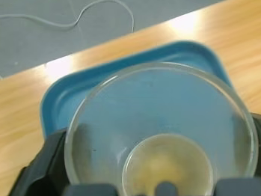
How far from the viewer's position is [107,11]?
1367mm

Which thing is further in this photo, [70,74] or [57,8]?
[57,8]

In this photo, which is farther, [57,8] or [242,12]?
[57,8]

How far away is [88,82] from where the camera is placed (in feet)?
0.743

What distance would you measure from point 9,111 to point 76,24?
3.967 feet

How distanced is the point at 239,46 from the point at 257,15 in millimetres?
44

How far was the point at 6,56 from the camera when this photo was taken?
1.340 m

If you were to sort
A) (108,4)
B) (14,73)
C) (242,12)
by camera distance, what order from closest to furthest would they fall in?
1. (242,12)
2. (14,73)
3. (108,4)

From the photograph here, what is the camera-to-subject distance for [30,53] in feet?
4.337

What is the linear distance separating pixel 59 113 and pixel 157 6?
123.6cm

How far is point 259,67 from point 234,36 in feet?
0.136

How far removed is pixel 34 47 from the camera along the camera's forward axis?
4.384 feet

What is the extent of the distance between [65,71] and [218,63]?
15.0cm

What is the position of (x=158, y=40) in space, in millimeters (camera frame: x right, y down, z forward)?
(29, -58, 238)

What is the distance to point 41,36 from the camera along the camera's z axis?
4.470ft

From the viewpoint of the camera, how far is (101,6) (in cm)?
139.0

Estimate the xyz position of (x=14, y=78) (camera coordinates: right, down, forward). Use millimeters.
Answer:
(-115, -18, 248)

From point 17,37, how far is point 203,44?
138.2cm

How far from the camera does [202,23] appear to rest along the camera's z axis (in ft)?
0.789

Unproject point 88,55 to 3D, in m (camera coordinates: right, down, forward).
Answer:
(-0.041, -0.041, 0.245)

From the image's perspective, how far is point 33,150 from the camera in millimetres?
209

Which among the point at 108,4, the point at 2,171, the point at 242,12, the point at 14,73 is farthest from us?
the point at 108,4
